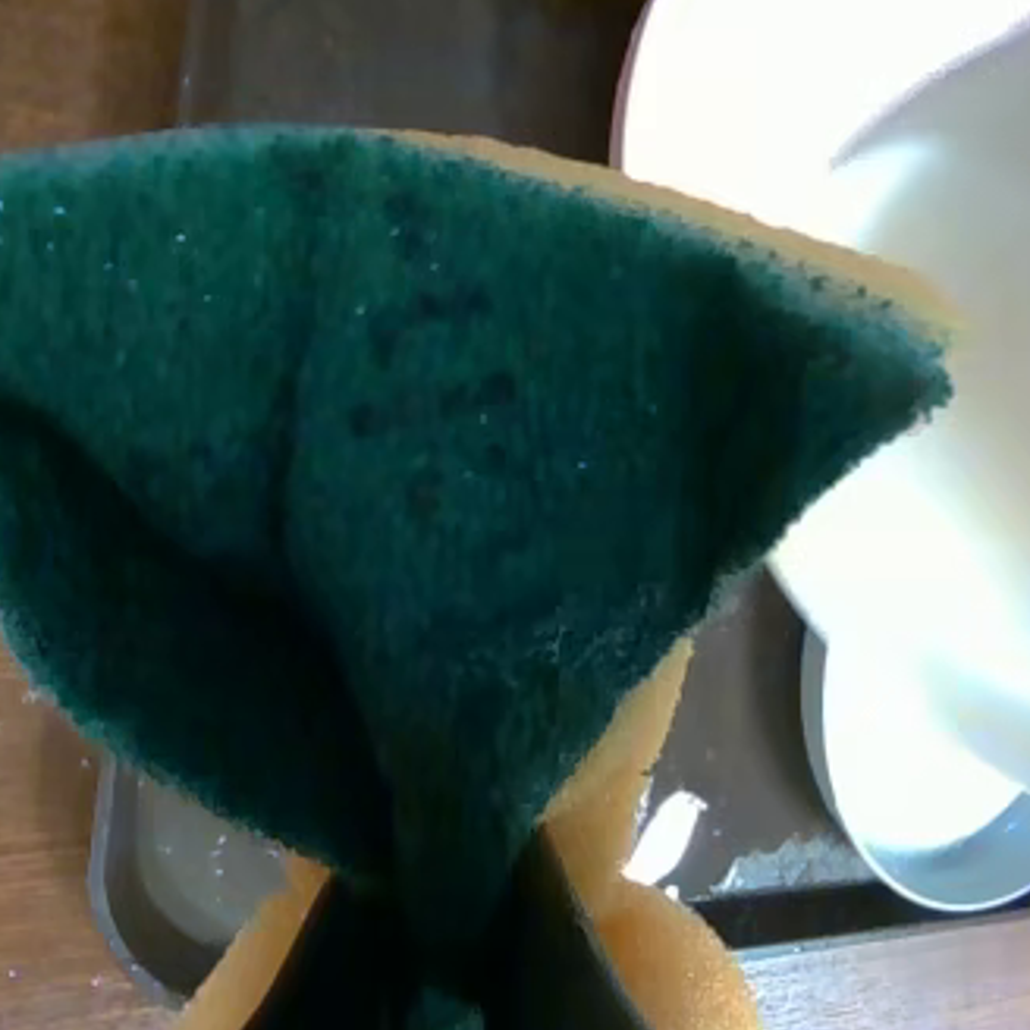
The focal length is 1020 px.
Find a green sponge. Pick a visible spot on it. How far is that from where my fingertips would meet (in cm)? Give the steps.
Where the fingertips would meet: at (450, 856), depth ≈ 9.5 cm
Green sponge: at (387, 409), depth ≈ 7.6 cm
Forward = object depth - fingertip depth = 7.6 - 9.5 = -1.9 cm
Right of the fingertips ≈ -0.4 cm
Down from the fingertips ≈ -4.0 cm
Total distance = √(forward² + right² + down²) = √((-1.9)² + (-0.4)² + (-4.0)²) = 4.4 cm
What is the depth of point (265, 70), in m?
0.262
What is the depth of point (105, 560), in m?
0.078
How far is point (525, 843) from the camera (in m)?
0.079
